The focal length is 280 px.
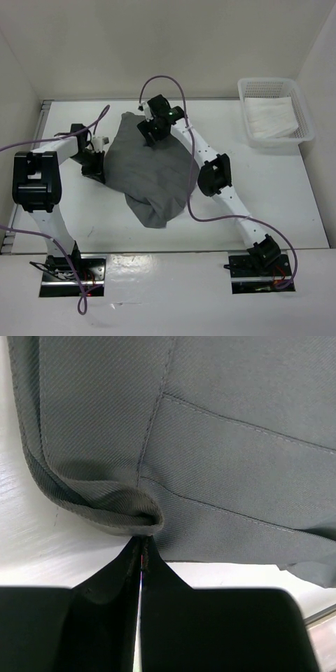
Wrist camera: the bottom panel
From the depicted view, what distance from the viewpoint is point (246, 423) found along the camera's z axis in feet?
0.39

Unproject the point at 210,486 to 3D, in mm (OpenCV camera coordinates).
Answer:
(20, -8, 132)

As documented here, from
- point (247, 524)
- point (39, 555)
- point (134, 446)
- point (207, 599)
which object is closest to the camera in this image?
point (207, 599)

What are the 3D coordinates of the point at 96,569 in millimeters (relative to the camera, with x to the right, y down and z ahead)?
(-41, 37, 153)

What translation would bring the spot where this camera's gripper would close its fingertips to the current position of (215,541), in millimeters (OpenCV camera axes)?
(40, 3, 6)

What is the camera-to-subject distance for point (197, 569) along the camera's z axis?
19.1 cm

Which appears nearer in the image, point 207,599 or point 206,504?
point 207,599

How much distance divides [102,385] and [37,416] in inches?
0.96

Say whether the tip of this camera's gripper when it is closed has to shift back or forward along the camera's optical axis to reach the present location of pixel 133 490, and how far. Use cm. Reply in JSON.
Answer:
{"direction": "back", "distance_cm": 3.1}

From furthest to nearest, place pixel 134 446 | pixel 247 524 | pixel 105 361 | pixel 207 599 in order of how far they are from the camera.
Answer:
pixel 247 524
pixel 134 446
pixel 105 361
pixel 207 599

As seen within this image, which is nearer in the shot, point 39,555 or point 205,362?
point 205,362

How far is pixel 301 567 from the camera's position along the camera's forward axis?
22.1 cm

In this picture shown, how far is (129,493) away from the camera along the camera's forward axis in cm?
11.8

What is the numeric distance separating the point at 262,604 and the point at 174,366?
0.09 meters

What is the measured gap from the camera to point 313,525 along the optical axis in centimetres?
17.5

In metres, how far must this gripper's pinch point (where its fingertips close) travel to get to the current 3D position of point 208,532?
0.04

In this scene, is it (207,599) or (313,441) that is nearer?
(207,599)

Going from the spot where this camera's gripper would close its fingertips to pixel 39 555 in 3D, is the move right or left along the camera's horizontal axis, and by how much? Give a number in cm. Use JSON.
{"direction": "left", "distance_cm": 4.9}

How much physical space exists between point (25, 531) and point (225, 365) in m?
0.11

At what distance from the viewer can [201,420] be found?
0.11m

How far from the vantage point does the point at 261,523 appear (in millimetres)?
155

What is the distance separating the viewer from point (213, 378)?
103 millimetres

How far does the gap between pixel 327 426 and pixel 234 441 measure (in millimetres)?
47

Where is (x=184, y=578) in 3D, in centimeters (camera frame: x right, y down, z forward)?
(1.2, 5.1, 19.2)

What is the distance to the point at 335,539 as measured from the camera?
0.653 feet

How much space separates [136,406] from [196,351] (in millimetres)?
27

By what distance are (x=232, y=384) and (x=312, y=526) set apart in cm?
11.2
